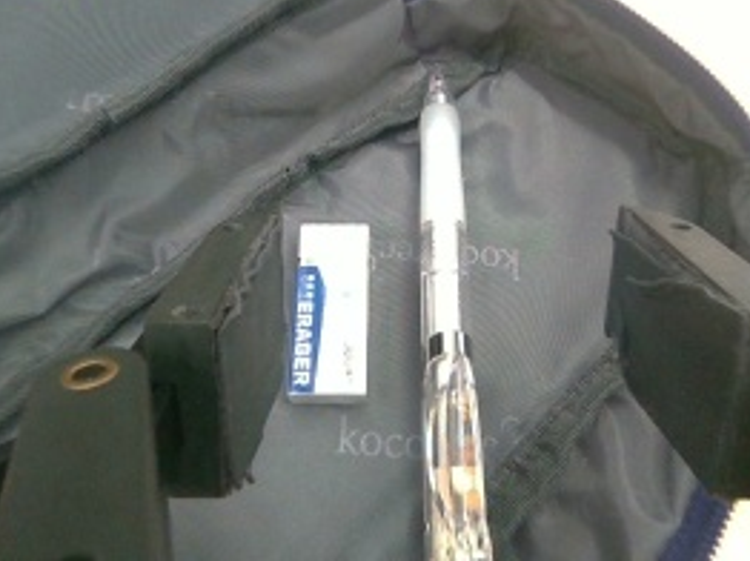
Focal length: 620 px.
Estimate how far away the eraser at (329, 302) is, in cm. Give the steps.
Real size ≈ 4.3 cm
Opposite edges: (327, 402), (331, 225)
Size in pixels = √((331 - 327)² + (402 - 225)²) = 177 px
Depth = focal length · real size / size in pixels = 620 · 4.3 / 177 = 15.1 cm
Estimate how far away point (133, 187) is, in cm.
15.8
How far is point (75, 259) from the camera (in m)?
0.152
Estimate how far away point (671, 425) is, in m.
0.085
